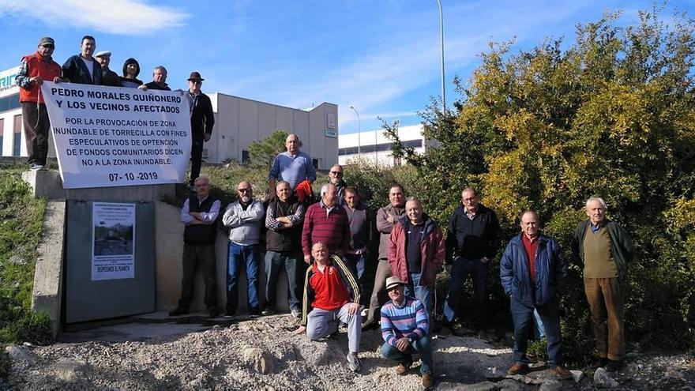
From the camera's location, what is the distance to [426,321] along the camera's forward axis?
5.70 metres

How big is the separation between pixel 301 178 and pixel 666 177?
4.64 m

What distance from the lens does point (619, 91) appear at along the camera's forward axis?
6.97 m

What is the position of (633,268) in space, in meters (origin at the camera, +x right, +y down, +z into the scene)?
(3.36, 0.86, 6.71)

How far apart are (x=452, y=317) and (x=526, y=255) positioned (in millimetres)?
1331

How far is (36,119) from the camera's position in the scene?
7422 millimetres

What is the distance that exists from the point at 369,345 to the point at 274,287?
1.52 meters

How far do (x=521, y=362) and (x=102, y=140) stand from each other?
5946 millimetres

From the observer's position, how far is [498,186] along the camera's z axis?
23.9 feet

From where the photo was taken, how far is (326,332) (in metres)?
6.06

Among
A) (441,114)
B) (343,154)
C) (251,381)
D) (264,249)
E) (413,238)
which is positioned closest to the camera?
(251,381)

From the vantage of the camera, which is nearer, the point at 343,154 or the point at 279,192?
the point at 279,192

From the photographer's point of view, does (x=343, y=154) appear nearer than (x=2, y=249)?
No

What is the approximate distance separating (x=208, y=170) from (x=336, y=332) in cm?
608

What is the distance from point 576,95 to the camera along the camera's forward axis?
7.64 m

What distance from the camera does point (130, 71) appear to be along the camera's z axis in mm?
8469

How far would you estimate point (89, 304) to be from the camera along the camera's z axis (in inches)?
279

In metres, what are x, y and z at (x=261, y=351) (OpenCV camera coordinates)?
(-0.85, 1.53, 5.62)

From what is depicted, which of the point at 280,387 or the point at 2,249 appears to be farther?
the point at 2,249

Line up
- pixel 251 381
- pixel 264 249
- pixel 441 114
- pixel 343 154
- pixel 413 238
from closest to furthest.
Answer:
pixel 251 381, pixel 413 238, pixel 264 249, pixel 441 114, pixel 343 154

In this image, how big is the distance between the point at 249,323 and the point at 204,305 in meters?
1.50

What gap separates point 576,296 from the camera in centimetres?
675

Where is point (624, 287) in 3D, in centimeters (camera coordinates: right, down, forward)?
(295, 98, 607)
